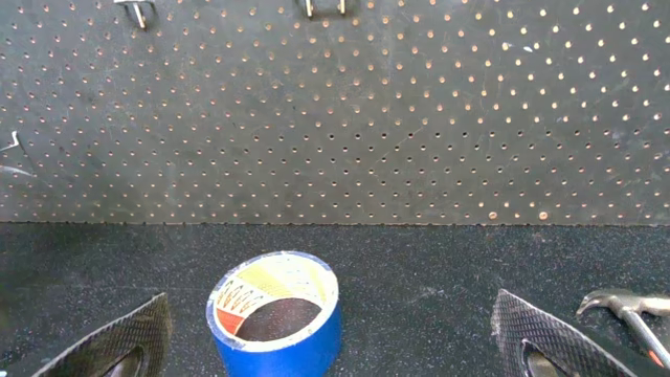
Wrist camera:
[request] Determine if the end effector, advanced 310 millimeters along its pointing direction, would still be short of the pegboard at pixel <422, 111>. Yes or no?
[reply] no
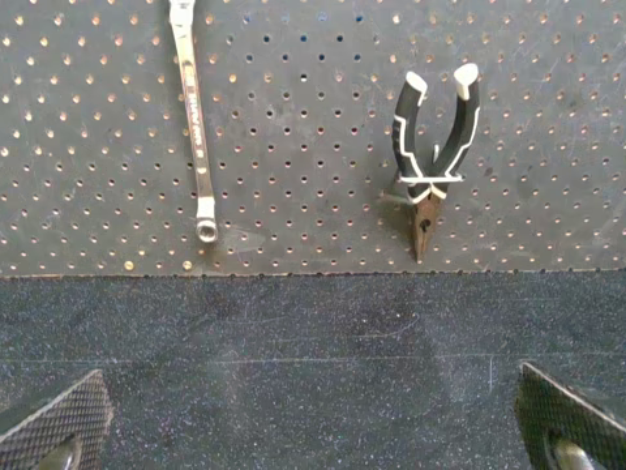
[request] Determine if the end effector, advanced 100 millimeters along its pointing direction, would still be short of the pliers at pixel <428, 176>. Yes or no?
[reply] yes
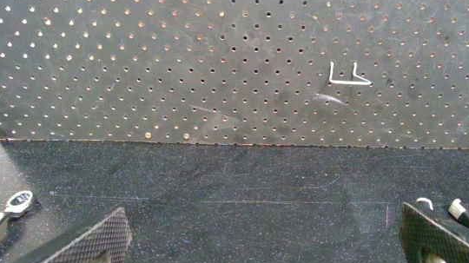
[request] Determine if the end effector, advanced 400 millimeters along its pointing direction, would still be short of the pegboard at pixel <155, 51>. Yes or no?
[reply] no
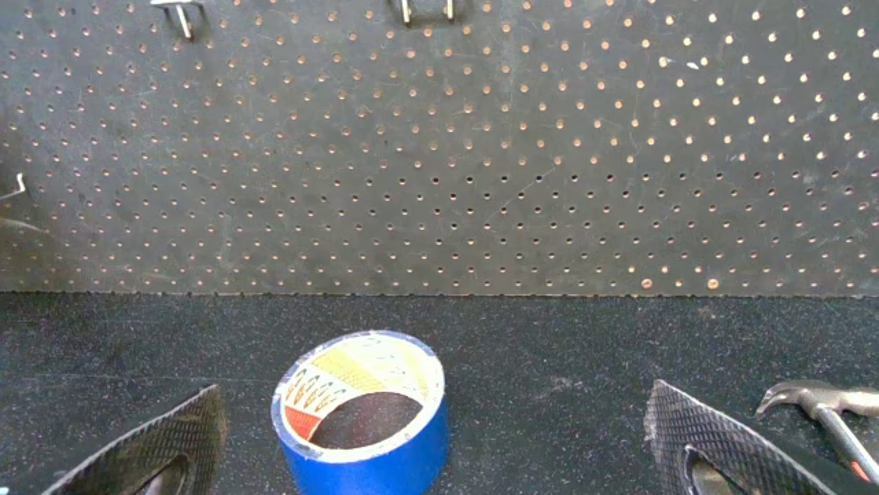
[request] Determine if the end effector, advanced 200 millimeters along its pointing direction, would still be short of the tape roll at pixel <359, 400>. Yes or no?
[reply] no
